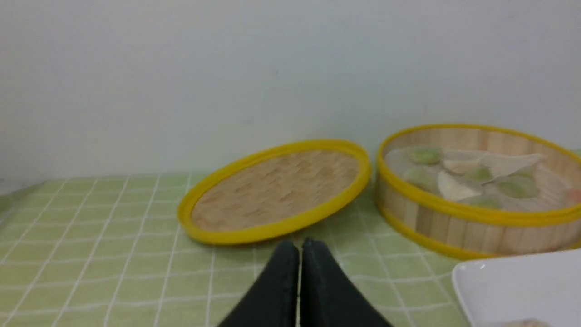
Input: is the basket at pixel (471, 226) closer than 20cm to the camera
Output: no
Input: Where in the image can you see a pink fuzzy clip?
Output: I don't see any pink fuzzy clip in this image.
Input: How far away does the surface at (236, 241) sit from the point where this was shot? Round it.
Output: 43cm
